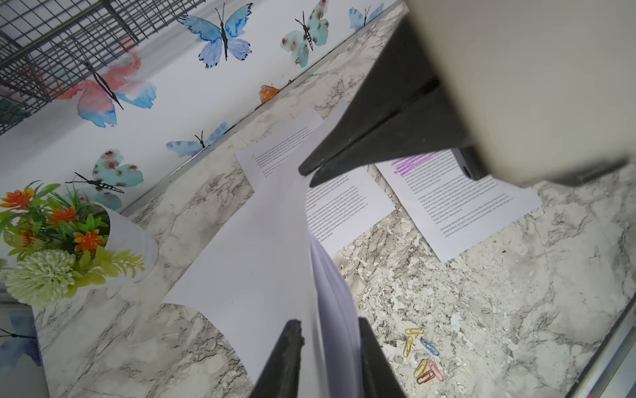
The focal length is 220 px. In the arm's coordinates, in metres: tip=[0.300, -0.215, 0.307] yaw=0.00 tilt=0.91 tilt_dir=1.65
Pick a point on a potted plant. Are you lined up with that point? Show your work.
Potted plant: at (78, 246)
Going straight down, the gripper lands at: (321, 329)
Error right in the picture ~ -0.365 m
Error up in the picture ~ 0.088 m
Picture right, in the arm's axes = (cos(yaw), sin(yaw)) = (cos(0.00), sin(0.00)) = (1.000, 0.000)
Picture up, in the arm's axes = (-sin(yaw), cos(yaw)) = (0.000, 1.000)
Move = error right * picture right + error up * picture up = -0.365 * (1.000, 0.000) + 0.088 * (0.000, 1.000) = (-0.365, 0.088) m
Target = tip + move = (0.300, -0.215) + (-0.365, 0.088) = (-0.065, -0.127) m
Distance to move = sqrt((-0.365)**2 + 0.088**2) = 0.375 m
Lined up (within 0.02 m)? 0.375 >= 0.02, so no
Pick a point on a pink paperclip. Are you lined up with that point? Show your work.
Pink paperclip: at (434, 368)
Going straight down, the gripper lands at: (321, 329)
Error right in the picture ~ 0.134 m
Error up in the picture ~ -0.062 m
Picture right, in the arm's axes = (cos(yaw), sin(yaw)) = (cos(0.00), sin(0.00)) = (1.000, 0.000)
Picture up, in the arm's axes = (-sin(yaw), cos(yaw)) = (0.000, 1.000)
Move = error right * picture right + error up * picture up = 0.134 * (1.000, 0.000) + (-0.062) * (0.000, 1.000) = (0.134, -0.062) m
Target = tip + move = (0.300, -0.215) + (0.134, -0.062) = (0.434, -0.277) m
Distance to move = sqrt(0.134**2 + (-0.062)**2) = 0.148 m
Lined up (within 0.02 m)? 0.148 >= 0.02, so no
